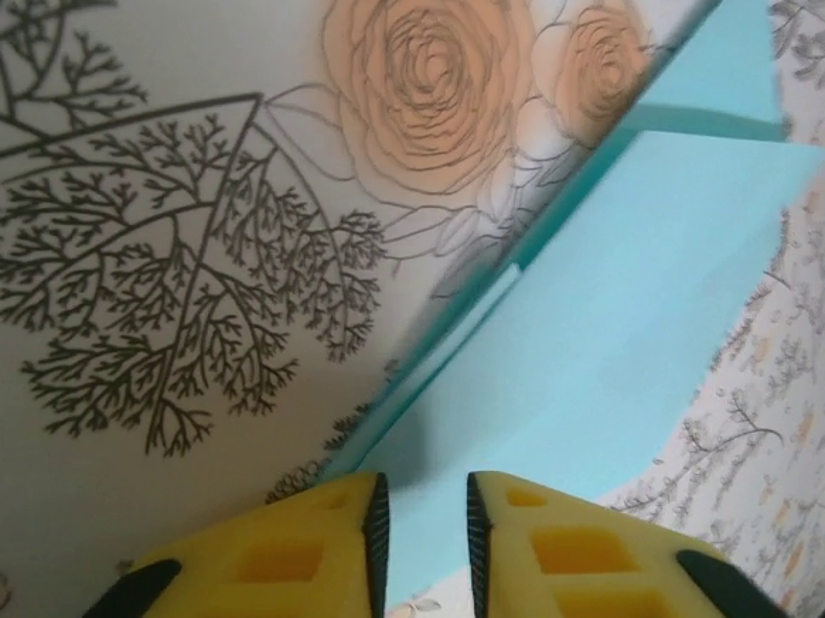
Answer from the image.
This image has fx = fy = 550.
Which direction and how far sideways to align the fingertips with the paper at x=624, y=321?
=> 48 mm to the right
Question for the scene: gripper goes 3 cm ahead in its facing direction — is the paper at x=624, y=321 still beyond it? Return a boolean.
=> true
